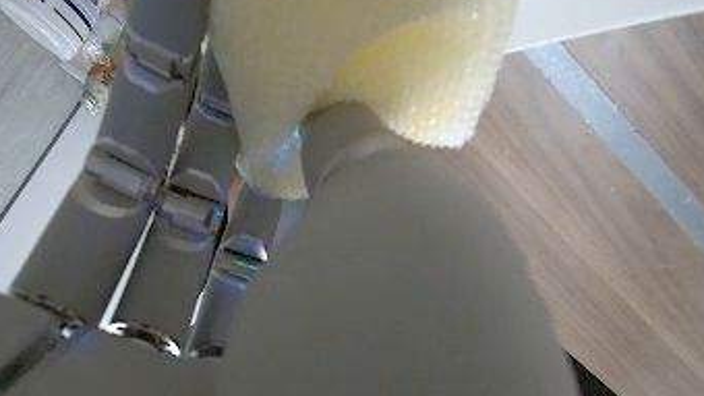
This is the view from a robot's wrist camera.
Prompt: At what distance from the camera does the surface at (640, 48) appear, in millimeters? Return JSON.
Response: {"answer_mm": 188}

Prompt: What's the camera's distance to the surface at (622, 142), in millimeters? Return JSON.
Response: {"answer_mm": 233}

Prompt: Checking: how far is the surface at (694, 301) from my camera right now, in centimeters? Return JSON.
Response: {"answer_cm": 31.4}

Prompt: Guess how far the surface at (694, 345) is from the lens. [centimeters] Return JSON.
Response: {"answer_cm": 36.7}

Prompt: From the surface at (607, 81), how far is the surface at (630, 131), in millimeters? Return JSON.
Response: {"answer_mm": 30}

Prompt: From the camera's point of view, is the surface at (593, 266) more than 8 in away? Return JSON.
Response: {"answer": true}

